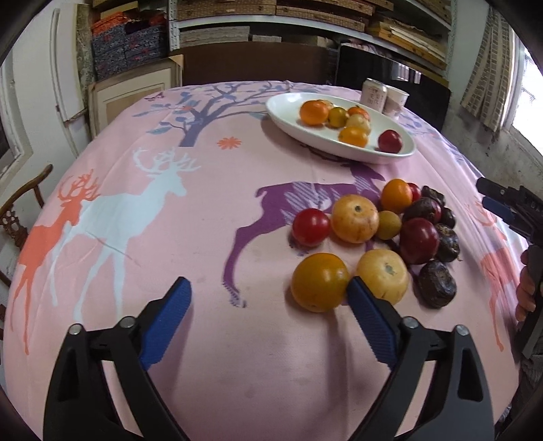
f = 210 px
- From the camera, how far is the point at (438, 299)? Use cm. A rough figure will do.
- Close to 12 cm.
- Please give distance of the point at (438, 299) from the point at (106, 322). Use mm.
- Approximately 254 mm.
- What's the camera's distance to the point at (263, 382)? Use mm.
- About 98 mm.
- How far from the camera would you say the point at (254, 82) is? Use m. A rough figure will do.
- 0.51 m from the camera.
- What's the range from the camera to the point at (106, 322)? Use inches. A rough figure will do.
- About 4 in from the camera.
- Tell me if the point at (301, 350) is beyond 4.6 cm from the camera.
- yes
